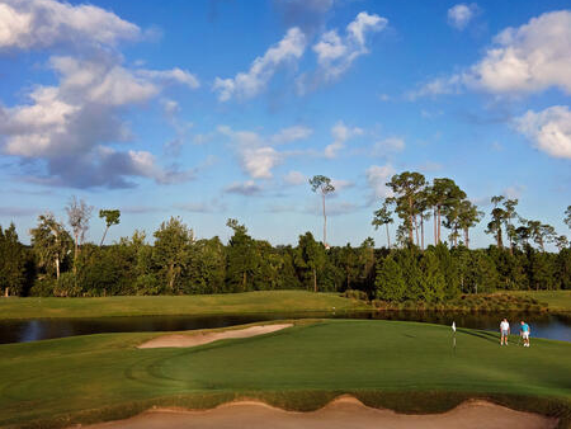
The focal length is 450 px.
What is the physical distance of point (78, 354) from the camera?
24874 mm

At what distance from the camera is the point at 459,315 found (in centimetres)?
6404

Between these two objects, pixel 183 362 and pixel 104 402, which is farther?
pixel 183 362

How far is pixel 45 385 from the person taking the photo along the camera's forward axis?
59.0 ft

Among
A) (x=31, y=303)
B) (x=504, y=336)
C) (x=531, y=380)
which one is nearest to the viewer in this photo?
(x=531, y=380)

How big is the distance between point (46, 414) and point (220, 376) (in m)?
6.74

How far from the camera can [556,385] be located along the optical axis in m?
16.6

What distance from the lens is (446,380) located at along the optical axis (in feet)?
55.8

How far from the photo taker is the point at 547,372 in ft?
62.3

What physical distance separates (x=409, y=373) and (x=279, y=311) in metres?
50.2

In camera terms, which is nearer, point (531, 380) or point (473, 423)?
point (473, 423)

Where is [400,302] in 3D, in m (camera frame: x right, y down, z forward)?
(18.11, 13.93, 71.54)

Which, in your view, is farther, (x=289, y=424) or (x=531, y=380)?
(x=531, y=380)

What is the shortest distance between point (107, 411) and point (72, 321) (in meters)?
49.7

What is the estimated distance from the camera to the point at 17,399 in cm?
1628

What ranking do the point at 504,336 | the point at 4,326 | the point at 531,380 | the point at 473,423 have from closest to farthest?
the point at 473,423 → the point at 531,380 → the point at 504,336 → the point at 4,326

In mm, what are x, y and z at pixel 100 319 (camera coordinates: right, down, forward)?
(-24246, 13788, 60652)

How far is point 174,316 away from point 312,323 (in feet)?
99.0

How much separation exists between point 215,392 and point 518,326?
160ft

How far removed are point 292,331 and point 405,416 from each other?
18483 millimetres

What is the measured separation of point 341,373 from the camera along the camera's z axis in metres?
18.9

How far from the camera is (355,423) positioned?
13658 millimetres

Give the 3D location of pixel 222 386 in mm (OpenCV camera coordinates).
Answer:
(-2301, 6332, 16982)
